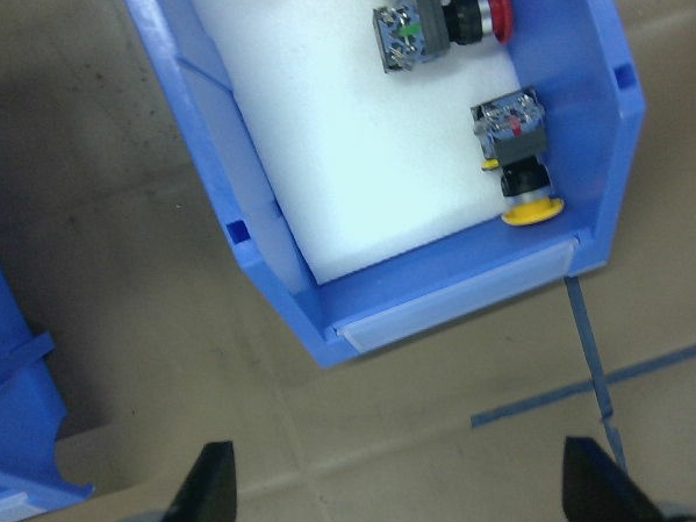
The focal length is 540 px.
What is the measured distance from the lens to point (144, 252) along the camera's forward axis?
0.388 m

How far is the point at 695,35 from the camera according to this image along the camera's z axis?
0.360 meters

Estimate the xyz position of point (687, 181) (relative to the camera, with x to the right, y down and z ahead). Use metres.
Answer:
(0.243, -0.057, 0.379)

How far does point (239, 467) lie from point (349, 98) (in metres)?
0.288

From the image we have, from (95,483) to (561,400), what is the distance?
1.201 feet

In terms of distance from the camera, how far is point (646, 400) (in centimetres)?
40.9

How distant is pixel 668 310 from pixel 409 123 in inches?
9.47

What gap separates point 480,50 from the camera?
34.3 cm

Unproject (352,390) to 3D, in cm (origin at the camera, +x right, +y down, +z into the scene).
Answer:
(0.4, 9.8, 40.7)

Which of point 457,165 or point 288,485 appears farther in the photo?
point 288,485

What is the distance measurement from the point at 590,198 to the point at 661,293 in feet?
0.472

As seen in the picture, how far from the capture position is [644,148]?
37.5 centimetres

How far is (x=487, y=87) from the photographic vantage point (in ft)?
1.144

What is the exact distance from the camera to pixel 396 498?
42.4 cm

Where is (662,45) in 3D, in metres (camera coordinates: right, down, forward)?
(0.216, -0.147, 0.362)

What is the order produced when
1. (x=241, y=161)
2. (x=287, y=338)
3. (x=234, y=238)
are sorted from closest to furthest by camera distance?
(x=234, y=238) → (x=241, y=161) → (x=287, y=338)

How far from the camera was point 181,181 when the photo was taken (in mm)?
379

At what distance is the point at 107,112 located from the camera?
0.370 m

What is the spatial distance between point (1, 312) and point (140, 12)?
0.248 metres

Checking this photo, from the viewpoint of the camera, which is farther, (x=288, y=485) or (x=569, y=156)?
(x=288, y=485)

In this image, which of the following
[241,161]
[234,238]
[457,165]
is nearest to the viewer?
[234,238]

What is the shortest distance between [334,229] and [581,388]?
22.7cm

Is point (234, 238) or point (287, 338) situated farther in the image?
point (287, 338)
